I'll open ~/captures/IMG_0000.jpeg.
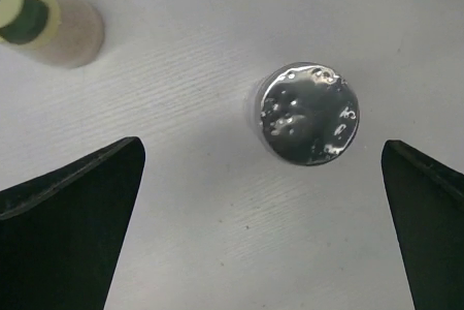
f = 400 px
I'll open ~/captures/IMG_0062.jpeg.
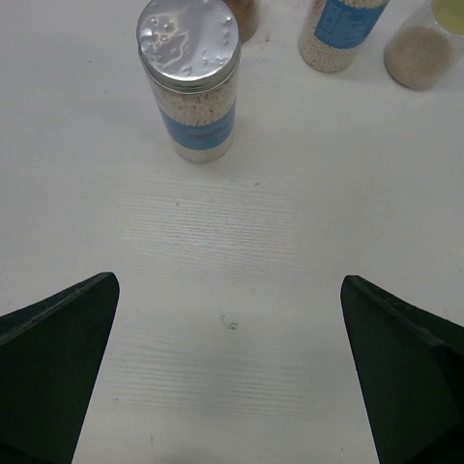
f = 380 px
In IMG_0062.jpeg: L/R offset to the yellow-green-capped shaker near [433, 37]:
right by 16cm
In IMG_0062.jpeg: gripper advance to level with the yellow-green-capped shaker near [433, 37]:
24cm
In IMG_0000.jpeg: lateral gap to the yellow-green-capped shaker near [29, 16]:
left by 14cm
